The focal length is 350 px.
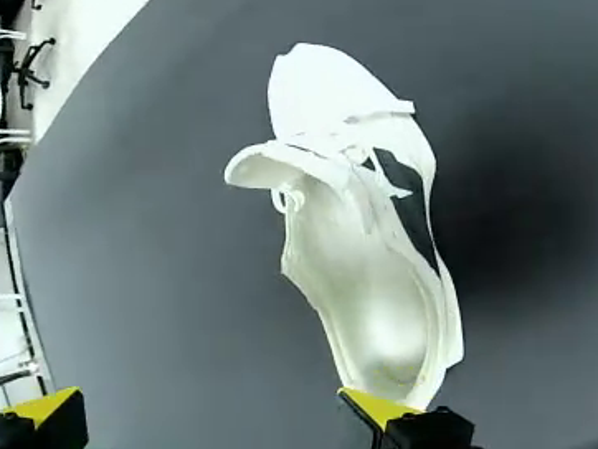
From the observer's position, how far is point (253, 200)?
34.4cm

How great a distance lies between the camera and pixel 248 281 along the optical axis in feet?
1.144

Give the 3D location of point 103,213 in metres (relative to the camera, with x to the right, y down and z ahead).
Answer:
(-0.292, -0.022, 0.467)

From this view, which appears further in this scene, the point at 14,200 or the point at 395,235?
the point at 14,200

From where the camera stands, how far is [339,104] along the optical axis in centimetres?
23.6

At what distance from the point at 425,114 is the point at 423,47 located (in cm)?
6.2

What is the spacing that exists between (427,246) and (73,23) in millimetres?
2887

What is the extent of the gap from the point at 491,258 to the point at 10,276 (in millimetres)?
3242

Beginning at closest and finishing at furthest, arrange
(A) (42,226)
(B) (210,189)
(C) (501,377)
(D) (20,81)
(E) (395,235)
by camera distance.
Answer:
1. (E) (395,235)
2. (C) (501,377)
3. (B) (210,189)
4. (A) (42,226)
5. (D) (20,81)

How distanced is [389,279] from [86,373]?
2.007 feet

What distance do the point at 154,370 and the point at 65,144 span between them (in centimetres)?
44.1

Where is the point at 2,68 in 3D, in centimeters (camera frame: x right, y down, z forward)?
(-216.5, -134.4, 178.5)

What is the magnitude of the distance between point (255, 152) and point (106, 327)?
48.3cm

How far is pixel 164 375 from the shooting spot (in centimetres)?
41.8

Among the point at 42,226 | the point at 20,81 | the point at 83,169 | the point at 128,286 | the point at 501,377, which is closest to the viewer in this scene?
the point at 501,377

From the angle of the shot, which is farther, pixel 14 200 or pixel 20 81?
pixel 20 81

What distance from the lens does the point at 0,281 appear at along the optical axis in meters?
2.093

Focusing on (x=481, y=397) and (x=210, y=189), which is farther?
(x=210, y=189)

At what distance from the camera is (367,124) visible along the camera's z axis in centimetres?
22.8

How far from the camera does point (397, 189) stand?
0.705 feet

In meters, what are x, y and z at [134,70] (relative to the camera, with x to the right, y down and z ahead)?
(-0.220, -0.230, 0.427)

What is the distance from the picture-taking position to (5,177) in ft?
5.103

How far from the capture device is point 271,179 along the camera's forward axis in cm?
18.3
